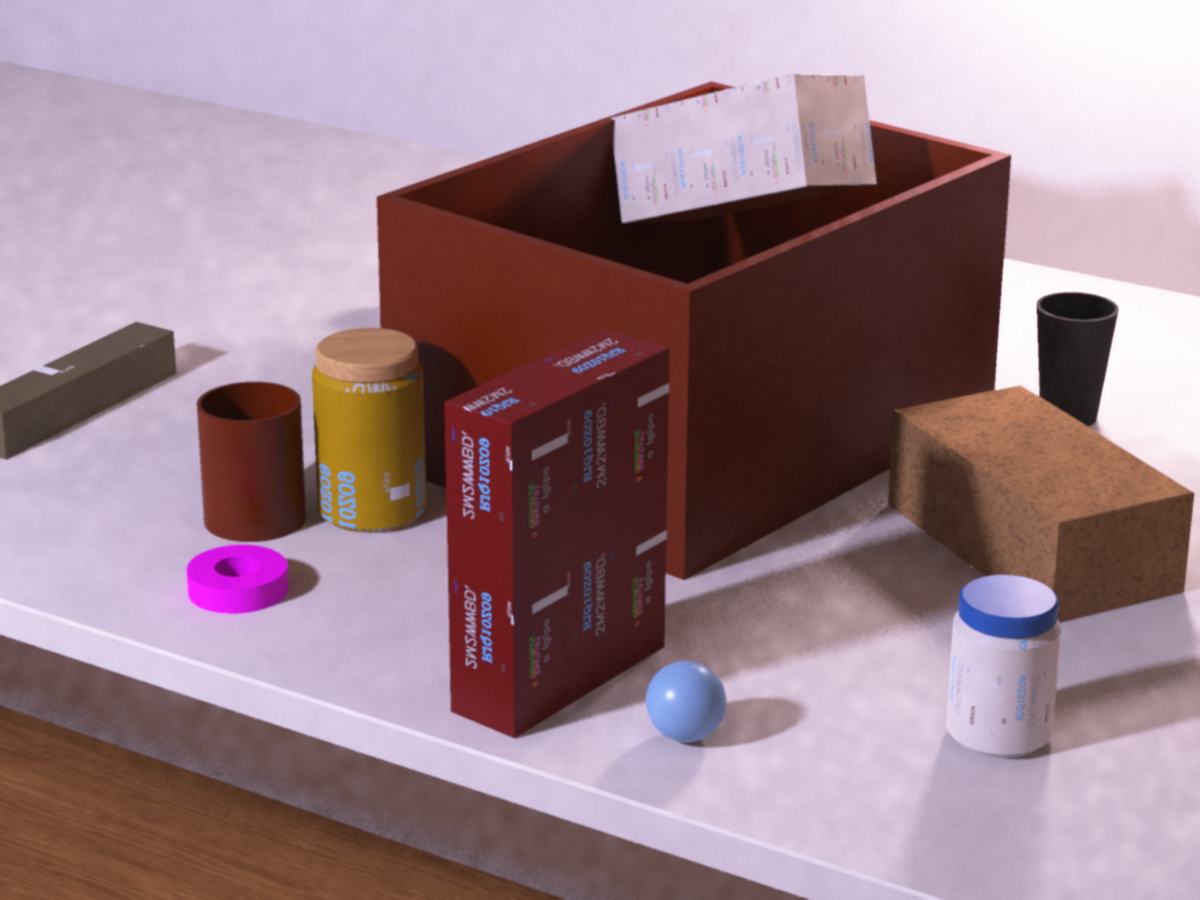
(1) how far between the jar located at (x=369, y=430) and the box located at (x=83, y=384)
No need to be exact.
Solution: ~0.3 metres
(2) What's the as-the-crow-flies distance from the point at (x=1115, y=427) to the point at (x=679, y=274)? No need to be exact.
Solution: ~0.4 metres
(3) What's the 3D distance the point at (x=513, y=574) to the point at (x=638, y=150)? No need to be exact.
Solution: ~0.6 metres
(4) Give an estimate of the distance between the point at (x=913, y=226) and the point at (x=461, y=184). No need to be exact.
Solution: ~0.3 metres
(5) Is the point at (x=513, y=574) farther from the camera than the point at (x=913, y=226), or is it the other way around?
Solution: the point at (x=913, y=226)
(6) What's the z-distance of the jar located at (x=369, y=430) from the camera? No need to be exact.
Solution: ~2.0 metres
(7) Depth of the point at (x=638, y=150) from the viewer? No need to be exact.
Solution: ~2.2 metres
